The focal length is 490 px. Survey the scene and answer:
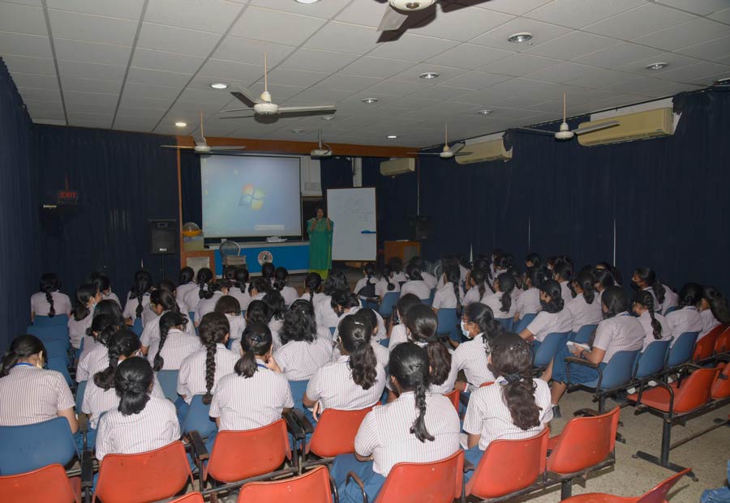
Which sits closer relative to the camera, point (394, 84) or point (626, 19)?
point (626, 19)

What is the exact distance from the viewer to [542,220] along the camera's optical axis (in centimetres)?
873

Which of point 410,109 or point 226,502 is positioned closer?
point 226,502

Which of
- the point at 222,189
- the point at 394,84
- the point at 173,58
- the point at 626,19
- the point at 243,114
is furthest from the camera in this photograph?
the point at 222,189

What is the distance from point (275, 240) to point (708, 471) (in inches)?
400

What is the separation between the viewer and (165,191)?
9375 mm

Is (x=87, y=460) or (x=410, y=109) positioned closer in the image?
(x=87, y=460)

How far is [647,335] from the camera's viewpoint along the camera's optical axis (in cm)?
424

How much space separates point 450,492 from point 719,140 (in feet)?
20.2

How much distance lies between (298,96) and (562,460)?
5.00m

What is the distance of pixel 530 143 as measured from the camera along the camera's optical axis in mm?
8875

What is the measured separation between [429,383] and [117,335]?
1986 millimetres

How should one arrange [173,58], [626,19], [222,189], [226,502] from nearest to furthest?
1. [226,502]
2. [626,19]
3. [173,58]
4. [222,189]

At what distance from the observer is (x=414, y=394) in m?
2.25

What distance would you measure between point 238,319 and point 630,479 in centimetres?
337

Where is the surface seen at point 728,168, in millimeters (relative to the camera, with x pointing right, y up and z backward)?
(4499, 1033, -6004)

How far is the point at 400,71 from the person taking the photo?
5.07 meters

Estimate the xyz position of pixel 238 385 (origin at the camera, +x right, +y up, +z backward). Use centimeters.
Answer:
(-71, -75, -271)

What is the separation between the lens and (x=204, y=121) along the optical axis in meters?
7.70

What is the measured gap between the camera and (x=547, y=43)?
4.25 metres

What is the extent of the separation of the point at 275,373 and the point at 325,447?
0.50 meters

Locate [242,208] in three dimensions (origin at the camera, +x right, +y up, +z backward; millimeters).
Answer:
(-2996, 1055, -11914)

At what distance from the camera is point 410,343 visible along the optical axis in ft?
7.79
